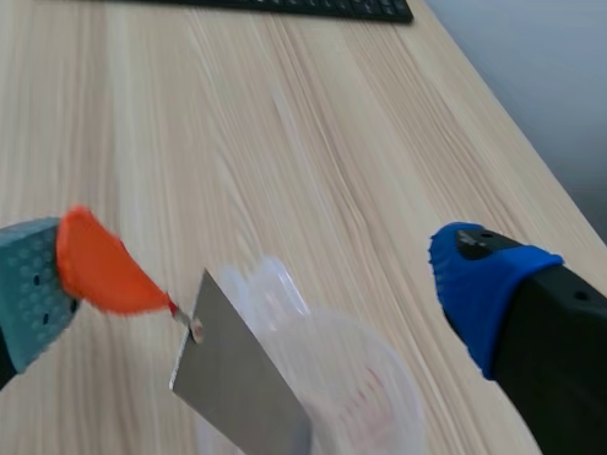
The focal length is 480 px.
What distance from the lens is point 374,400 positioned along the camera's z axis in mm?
231

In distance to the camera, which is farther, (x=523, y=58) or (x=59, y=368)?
(x=523, y=58)

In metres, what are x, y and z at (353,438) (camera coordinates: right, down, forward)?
(0.027, 0.115, 0.259)

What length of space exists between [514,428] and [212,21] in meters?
0.45

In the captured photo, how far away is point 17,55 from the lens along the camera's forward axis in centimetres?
40.5

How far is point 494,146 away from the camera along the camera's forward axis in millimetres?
470

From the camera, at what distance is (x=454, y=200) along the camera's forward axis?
0.41m

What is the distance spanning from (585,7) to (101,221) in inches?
24.73

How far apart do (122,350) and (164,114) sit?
0.674 feet

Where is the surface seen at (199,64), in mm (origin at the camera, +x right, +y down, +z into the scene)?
(-97, -152, 448)

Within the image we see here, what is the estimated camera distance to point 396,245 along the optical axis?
36.7 centimetres

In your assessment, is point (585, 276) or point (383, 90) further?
point (383, 90)

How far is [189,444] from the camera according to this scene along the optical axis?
0.25 m

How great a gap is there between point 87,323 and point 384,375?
175 millimetres

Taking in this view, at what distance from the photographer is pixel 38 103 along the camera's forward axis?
1.236 ft

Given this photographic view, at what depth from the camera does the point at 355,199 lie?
0.39m

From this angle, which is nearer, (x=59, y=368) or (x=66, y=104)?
(x=59, y=368)

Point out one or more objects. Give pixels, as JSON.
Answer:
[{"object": "grey metal sheet", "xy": [243, 395]}]
